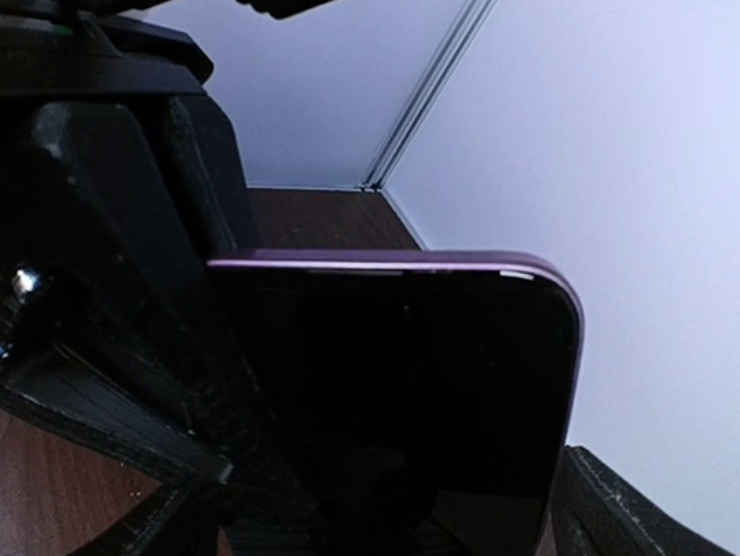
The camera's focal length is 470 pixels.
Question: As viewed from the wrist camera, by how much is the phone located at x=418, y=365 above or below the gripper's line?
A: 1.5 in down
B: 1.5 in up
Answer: B: 1.5 in up

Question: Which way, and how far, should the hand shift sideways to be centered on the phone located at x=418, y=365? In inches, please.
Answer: 0.2 in to the right.

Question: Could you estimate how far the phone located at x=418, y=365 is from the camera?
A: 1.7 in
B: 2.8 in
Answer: B: 2.8 in

